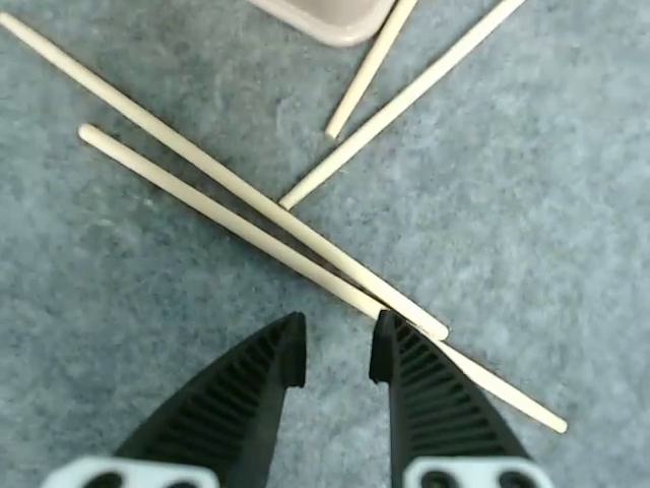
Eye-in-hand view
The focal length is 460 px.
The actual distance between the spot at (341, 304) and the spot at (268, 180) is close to five centimetres.
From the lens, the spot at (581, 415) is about sixteen centimetres away.
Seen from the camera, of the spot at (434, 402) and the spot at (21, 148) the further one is the spot at (21, 148).
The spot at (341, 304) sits sixteen centimetres from the camera.
